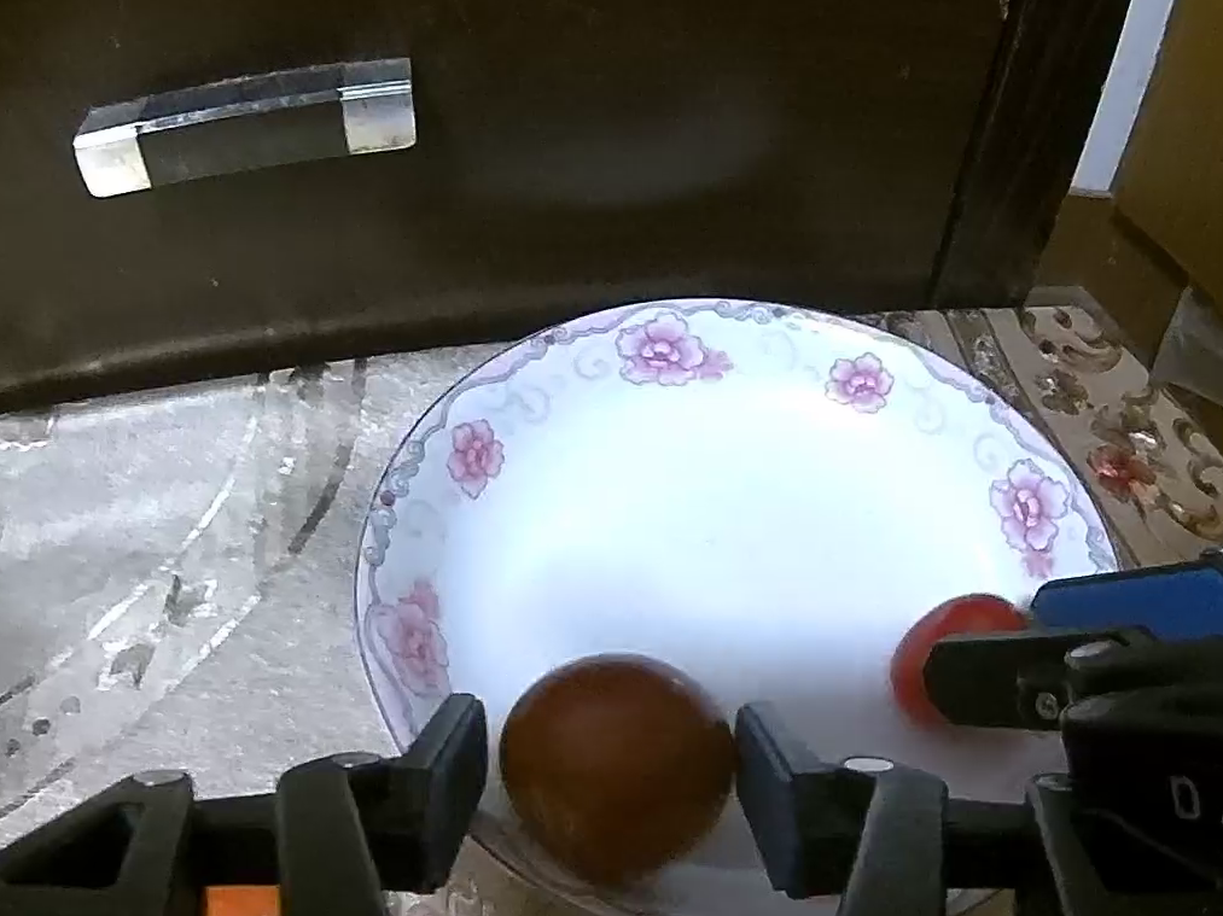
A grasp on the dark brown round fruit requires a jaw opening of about 3.8 cm.
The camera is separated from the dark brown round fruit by 13.8 cm.
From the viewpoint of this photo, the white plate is 25.4 cm away.
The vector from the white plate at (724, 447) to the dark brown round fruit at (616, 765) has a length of 13.3 cm.
